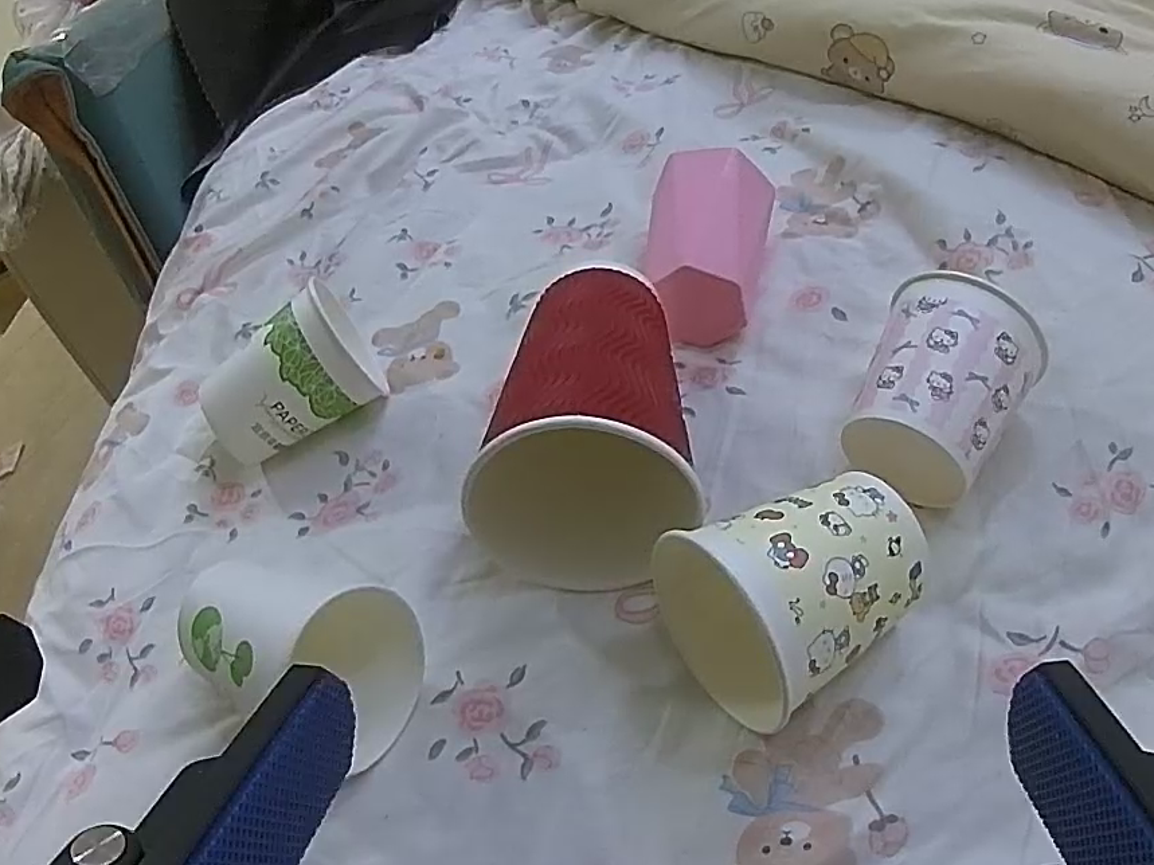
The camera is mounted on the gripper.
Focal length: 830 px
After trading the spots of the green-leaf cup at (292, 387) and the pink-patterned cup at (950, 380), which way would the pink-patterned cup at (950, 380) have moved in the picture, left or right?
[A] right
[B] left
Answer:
[B]
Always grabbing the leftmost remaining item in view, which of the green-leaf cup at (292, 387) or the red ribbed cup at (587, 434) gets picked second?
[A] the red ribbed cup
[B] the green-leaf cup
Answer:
[A]
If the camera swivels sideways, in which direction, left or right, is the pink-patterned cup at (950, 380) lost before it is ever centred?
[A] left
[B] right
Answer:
[A]
